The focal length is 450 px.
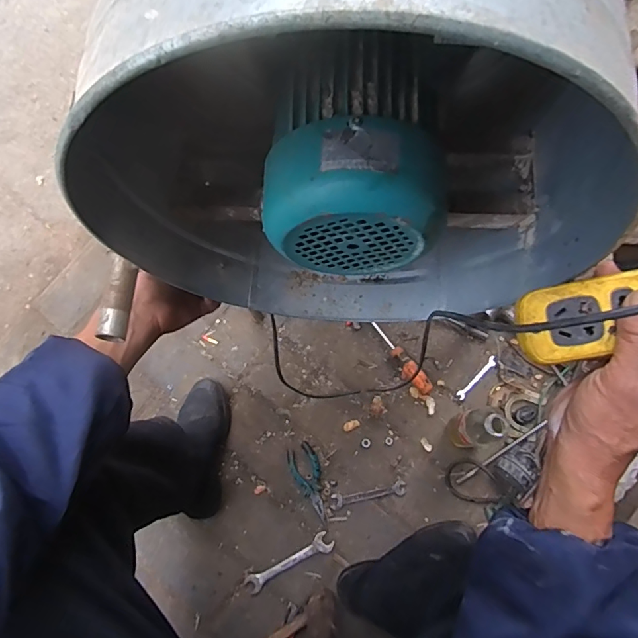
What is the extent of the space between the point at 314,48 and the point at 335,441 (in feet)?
2.362

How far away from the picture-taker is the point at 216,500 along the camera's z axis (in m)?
0.873

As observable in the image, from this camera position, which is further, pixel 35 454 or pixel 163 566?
pixel 163 566

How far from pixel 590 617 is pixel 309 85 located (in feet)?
1.322

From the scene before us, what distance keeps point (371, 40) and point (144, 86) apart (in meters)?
0.208

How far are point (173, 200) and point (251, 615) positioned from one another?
0.756 meters

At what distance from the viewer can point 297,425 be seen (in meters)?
0.917

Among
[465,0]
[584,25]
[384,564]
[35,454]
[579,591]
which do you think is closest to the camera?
[465,0]

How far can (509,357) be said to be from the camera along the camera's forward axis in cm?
92.7

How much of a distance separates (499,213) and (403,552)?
0.552 m

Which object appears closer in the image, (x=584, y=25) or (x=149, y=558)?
(x=584, y=25)

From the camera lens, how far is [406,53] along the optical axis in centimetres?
33.2

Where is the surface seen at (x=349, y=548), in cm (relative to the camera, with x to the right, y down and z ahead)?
(5.8, 43.2, 83.8)

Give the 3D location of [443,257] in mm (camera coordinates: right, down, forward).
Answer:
(142, -70, 519)

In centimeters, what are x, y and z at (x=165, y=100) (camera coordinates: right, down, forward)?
(-14.2, -20.1, 42.8)

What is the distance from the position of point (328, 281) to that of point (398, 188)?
26.7 centimetres

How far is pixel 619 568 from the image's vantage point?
28.7 centimetres

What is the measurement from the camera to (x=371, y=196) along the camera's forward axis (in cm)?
29.1

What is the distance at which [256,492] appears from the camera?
0.885 metres

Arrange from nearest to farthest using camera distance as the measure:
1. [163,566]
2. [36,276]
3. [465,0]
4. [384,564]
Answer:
1. [465,0]
2. [384,564]
3. [163,566]
4. [36,276]

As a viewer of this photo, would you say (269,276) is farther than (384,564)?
No

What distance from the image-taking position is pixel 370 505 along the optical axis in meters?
0.857

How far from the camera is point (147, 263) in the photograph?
16.52 inches
